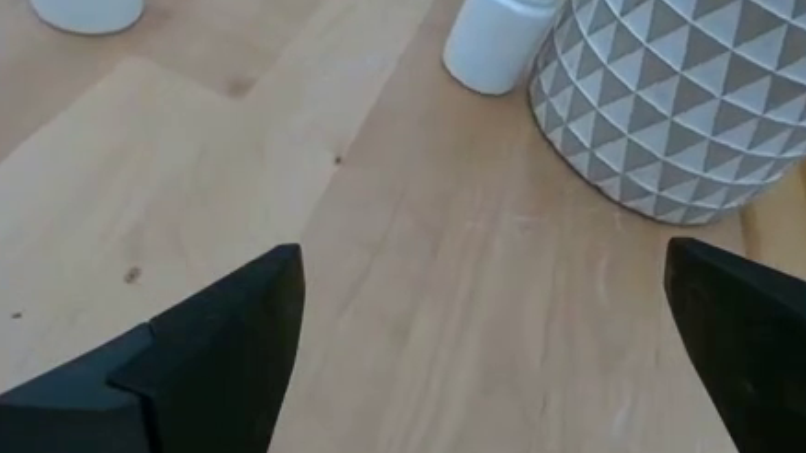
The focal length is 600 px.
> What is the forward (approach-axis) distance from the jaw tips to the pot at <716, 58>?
11.8 centimetres.
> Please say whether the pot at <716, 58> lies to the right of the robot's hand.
Yes.
